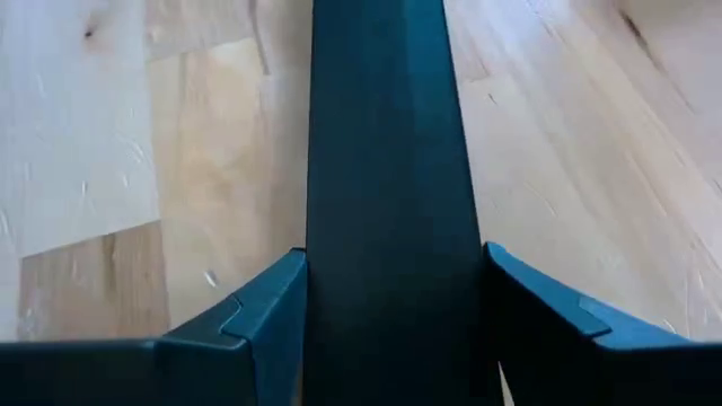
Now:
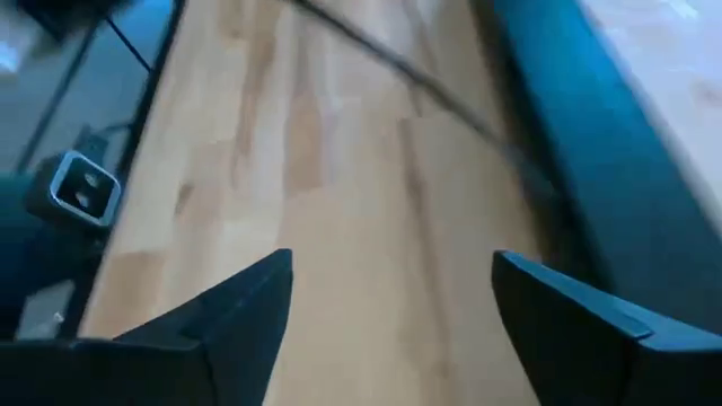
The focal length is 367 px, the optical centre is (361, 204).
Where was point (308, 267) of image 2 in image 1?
out of view
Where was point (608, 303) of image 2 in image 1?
on the gripper
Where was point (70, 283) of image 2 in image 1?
out of view
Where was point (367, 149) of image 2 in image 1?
out of view
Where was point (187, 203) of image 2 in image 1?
out of view
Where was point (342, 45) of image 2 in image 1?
out of view
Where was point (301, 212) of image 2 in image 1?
out of view
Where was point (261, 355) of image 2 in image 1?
on the gripper
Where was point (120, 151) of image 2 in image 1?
out of view
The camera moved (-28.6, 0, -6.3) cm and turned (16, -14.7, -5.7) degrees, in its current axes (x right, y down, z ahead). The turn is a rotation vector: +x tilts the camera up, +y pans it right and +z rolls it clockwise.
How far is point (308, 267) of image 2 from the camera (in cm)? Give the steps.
In image 1: out of view, so can't triangulate
Estimated depth: about 22.0 cm
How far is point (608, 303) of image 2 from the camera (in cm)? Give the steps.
In image 1: it moves with the camera, so can't triangulate
Estimated depth: about 7.1 cm
